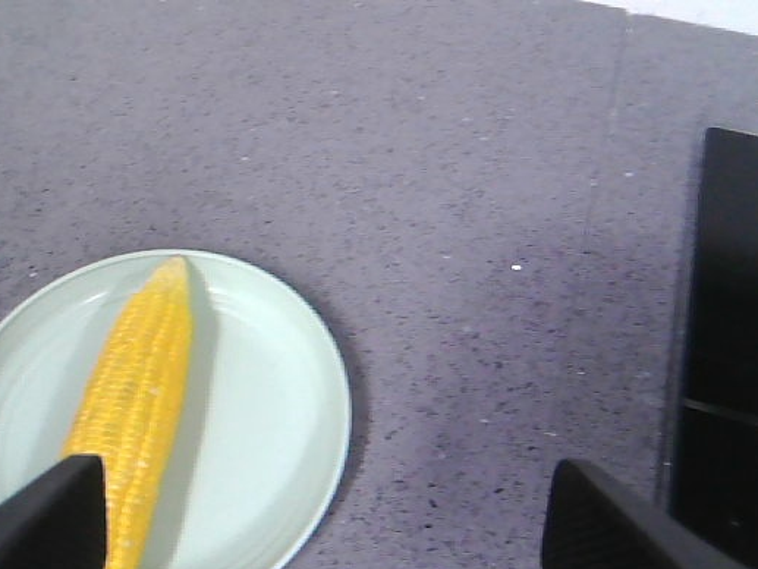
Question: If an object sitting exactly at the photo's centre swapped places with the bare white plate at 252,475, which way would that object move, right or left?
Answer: left

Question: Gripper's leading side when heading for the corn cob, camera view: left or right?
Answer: left

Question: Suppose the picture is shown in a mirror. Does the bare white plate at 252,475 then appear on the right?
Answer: yes

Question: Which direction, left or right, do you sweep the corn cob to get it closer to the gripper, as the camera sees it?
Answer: right

